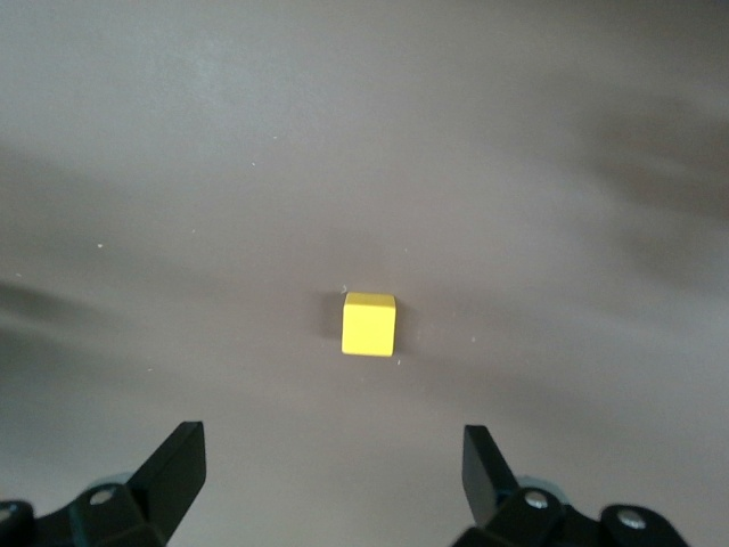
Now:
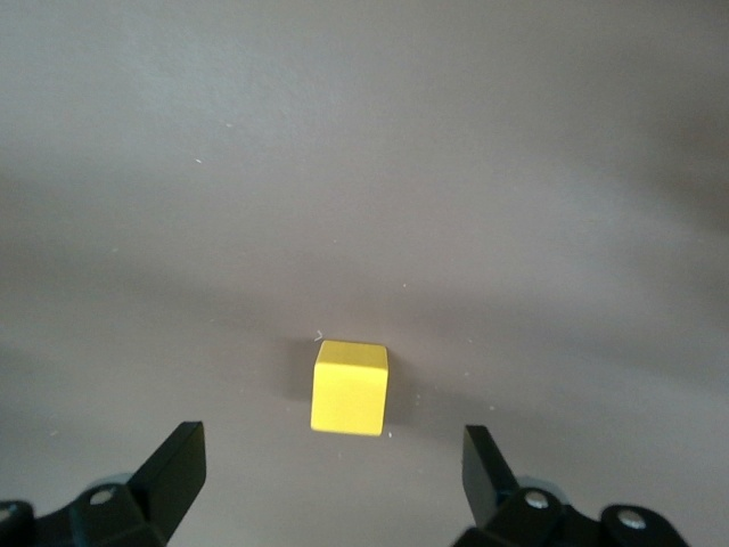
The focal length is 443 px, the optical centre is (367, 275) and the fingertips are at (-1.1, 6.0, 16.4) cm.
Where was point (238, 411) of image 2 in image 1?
[285, 348]
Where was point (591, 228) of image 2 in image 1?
[542, 204]
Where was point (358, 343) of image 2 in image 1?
[373, 293]
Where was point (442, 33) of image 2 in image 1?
[427, 65]
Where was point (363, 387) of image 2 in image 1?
[378, 320]
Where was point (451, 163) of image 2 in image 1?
[437, 159]
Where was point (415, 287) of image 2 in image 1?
[414, 251]
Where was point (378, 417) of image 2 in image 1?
[390, 343]
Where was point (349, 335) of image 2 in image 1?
[366, 288]
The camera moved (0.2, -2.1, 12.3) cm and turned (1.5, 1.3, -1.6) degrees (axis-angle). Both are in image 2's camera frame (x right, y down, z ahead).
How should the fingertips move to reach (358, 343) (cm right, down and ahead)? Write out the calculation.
Same point in image 1: (373, 293)
Lens distortion: small
With the camera's turn undone = (373, 293) rotated by (-1.5, -1.3, 1.6) degrees = (362, 305)
Parallax in y = 305 - 343 = -38 px
Pixels from centre = 305 - 275 = 30 px
Depth = (focal length * move down - pixels from centre * move ahead) / parallax = (443 * (-2.1) - 30 * 12.3) / (-38) = (-930.3 - 369) / (-38) = -1299.3 / (-38) = 34.2 cm
Right of the camera = (x - centre x) * depth / focal length = (358 - 367) * 34.2 / 443 = -0.7 cm
Down from the camera = (y - centre y) * depth / focal length = (343 - 275) * 34.2 / 443 = 5.2 cm
Offset = (right, down, depth) - fingertips = (-0.7, 5.2, 34.2) - (-1.1, 6.0, 16.4) = (0.4, -0.8, 17.8) cm
Between the fingers? no
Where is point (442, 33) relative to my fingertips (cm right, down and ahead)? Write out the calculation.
Same point in image 1: (427, 65)
Lens distortion: small
With the camera's turn undone = (427, 65) rotated by (-1.5, -1.3, 1.6) degrees = (422, 81)
Parallax in y = 81 - 33 = 48 px
Pixels from centre = 81 - 275 = -194 px
Depth = (focal length * move down - pixels from centre * move ahead) / parallax = (443 * (-2.1) - (-194) * 12.3) / 48 = (-930.3 - (-2386.2)) / 48 = 1455.9 / 48 = 30.3 cm
Right of the camera ~ 5.2 cm
Down from the camera ~ -16.7 cm
Offset = (right, down, depth) - fingertips = (5.2, -16.7, 30.3) - (-1.1, 6.0, 16.4) = (6.3, -22.7, 13.9) cm
Between the fingers? no
